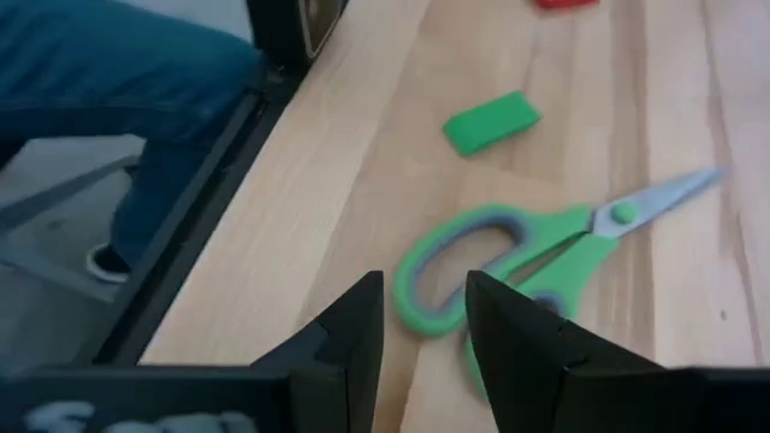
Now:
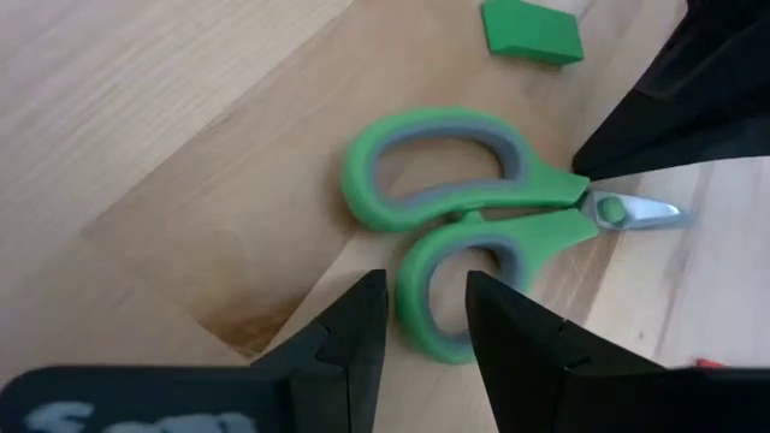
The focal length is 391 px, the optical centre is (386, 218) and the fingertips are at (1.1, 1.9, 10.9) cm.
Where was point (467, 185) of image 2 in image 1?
[488, 269]
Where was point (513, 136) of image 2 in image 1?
[506, 210]
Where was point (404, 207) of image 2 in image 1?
[446, 311]
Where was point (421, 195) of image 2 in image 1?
[456, 295]
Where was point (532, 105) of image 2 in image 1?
[516, 172]
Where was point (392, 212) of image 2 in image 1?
[438, 319]
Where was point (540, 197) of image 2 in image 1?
[554, 246]
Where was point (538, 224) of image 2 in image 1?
[562, 263]
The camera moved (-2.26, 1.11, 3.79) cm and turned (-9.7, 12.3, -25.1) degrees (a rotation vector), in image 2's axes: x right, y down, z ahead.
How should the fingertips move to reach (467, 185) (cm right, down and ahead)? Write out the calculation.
In image 1: (488, 269)
Lens distortion: small
Without the rotation = (488, 269) rotated by (9.7, -12.3, 25.1) degrees = (388, 223)
Parallax in x = 388 − 467 = -79 px
Pixels from centre = 388 − 386 = 2 px
Depth = (focal length × move right − pixels from centre × move ahead) / parallax = (391 × (-2.26) − 2 × 3.79) / (-79) = (-883.66 − 7.58) / (-79) = -891.24 / (-79) = 11.3 cm
Right of the camera = (x − centre x) × depth / focal length = (467 − 386) × 11.3 / 391 = 2.3 cm
Down from the camera = (y − centre y) × depth / focal length = (185 − 218) × 11.3 / 391 = -1.0 cm
From the fingertips = (right, down, depth) − fingertips = (2.3, -1.0, 11.3) − (1.1, 1.9, 10.9) = (1.2, -2.9, 0.4) cm
Between the fingers? no
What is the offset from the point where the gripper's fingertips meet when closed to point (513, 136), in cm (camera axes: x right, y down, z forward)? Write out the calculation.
In image 1: (506, 210)
Lens distortion: small
Without the rotation = (506, 210) rotated by (9.7, -12.3, 25.1) degrees = (428, 179)
Parallax in x = 428 − 513 = -85 px
Pixels from centre = 428 − 386 = 42 px
Depth = (focal length × move right − pixels from centre × move ahead) / parallax = (391 × (-2.26) − 42 × 3.79) / (-85) = (-883.66 − 159.18) / (-85) = -1042.84 / (-85) = 12.3 cm
Right of the camera = (x − centre x) × depth / focal length = (513 − 386) × 12.3 / 391 = 4.0 cm
Down from the camera = (y − centre y) × depth / focal length = (136 − 218) × 12.3 / 391 = -2.6 cm
From the fingertips = (right, down, depth) − fingertips = (4.0, -2.6, 12.3) − (1.1, 1.9, 10.9) = (2.9, -4.5, 1.4) cm
Between the fingers? no
